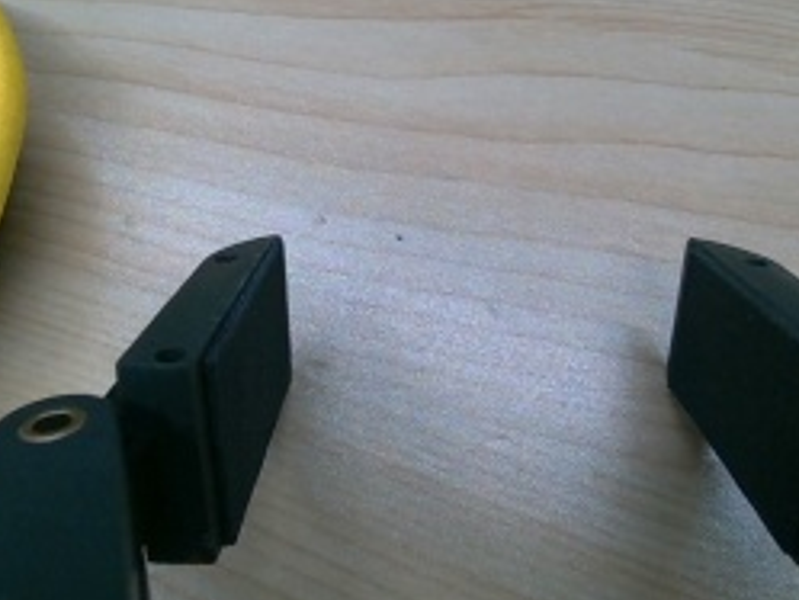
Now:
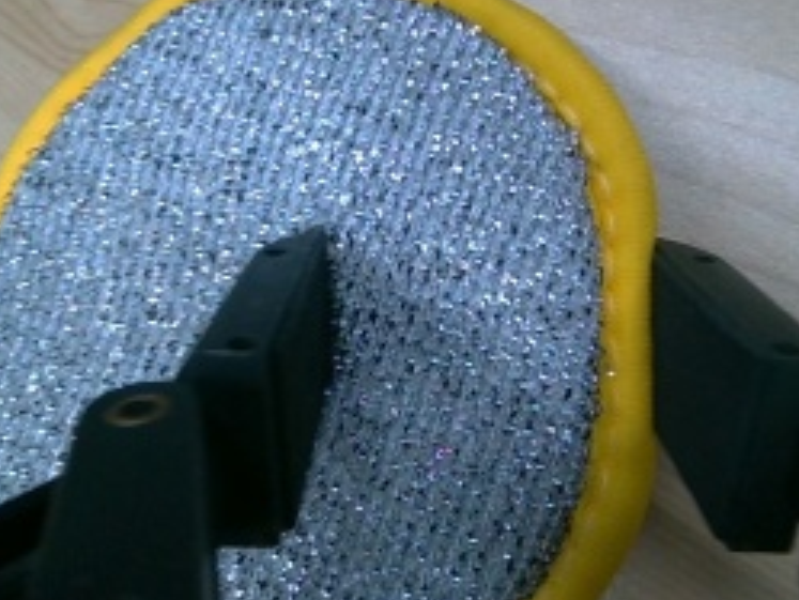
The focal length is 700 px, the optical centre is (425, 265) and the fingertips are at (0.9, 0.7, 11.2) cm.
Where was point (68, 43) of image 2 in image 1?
out of view
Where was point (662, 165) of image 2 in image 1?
[69, 68]
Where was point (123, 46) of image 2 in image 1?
out of view
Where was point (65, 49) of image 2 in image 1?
out of view
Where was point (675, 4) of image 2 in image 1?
out of view
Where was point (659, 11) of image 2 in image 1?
out of view
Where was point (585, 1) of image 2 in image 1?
out of view
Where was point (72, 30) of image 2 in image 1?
out of view
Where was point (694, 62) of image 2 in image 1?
[102, 5]
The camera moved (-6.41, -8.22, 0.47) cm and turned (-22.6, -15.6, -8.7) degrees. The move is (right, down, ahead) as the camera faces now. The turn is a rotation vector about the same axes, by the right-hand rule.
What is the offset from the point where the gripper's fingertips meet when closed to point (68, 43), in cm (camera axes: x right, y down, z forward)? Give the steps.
In image 1: out of view, so can't triangulate
Depth: about 14.9 cm
Right of the camera = (x - centre x) * depth / focal length = (68 - 425) * 14.9 / 700 = -7.6 cm
Down from the camera = (y - centre y) * depth / focal length = (43 - 265) * 14.9 / 700 = -4.7 cm
From the fingertips = (right, down, depth) - fingertips = (-7.6, -4.7, 14.9) - (0.9, 0.7, 11.2) = (-8.5, -5.4, 3.7) cm
If I closed now, would that point be between the fingertips? no
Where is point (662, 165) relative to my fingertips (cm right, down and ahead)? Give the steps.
In image 1: (69, 68)
Lens distortion: small
With the camera's turn undone = (69, 68) rotated by (22.6, 15.6, 8.7) degrees = (293, -296)
Parallax in y = -296 - 165 = -461 px
Pixels from centre = -296 - 265 = -561 px
Depth = (focal length * move down - pixels from centre * move ahead) / parallax = (700 * (-8.22) - (-561) * 0.47) / (-461) = (-5754 - (-263.67)) / (-461) = -5490.33 / (-461) = 11.9 cm
Right of the camera = (x - centre x) * depth / focal length = (662 - 425) * 11.9 / 700 = 4.0 cm
Down from the camera = (y - centre y) * depth / focal length = (165 - 265) * 11.9 / 700 = -1.7 cm
From the fingertips = (right, down, depth) - fingertips = (4.0, -1.7, 11.9) - (0.9, 0.7, 11.2) = (3.1, -2.4, 0.7) cm
If I closed now, would that point be between the fingertips? no
